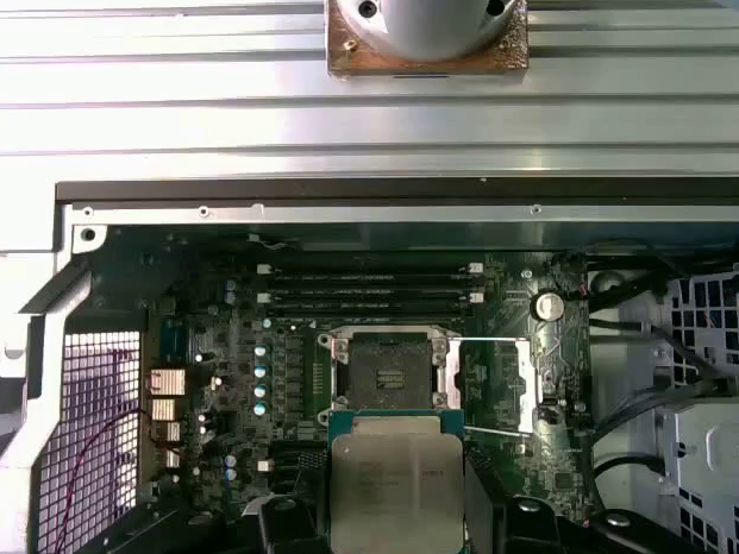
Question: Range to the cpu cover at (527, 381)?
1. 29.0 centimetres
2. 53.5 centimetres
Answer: 1. 29.0 centimetres

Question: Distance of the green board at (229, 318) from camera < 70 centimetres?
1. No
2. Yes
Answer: 2. Yes

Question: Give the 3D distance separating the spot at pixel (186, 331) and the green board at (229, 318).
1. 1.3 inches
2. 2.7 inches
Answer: 1. 1.3 inches

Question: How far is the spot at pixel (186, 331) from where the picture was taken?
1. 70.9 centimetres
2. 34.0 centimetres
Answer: 2. 34.0 centimetres

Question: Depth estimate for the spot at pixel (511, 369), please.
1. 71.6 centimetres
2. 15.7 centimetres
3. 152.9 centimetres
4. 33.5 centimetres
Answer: 4. 33.5 centimetres

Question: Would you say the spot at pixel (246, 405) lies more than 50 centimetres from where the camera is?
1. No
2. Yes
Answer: 1. No

